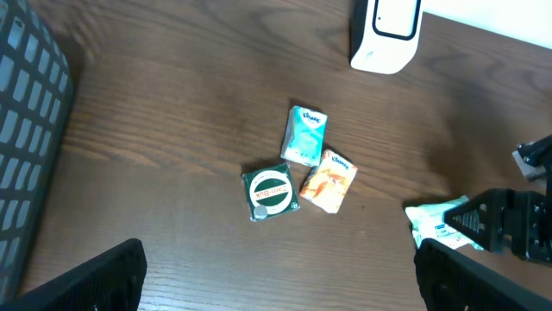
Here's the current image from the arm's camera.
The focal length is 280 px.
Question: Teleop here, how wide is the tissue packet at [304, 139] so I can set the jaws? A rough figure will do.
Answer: 5 cm.

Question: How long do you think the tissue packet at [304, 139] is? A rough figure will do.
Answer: 8 cm.

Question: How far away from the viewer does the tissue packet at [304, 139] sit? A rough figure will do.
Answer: 38 cm.

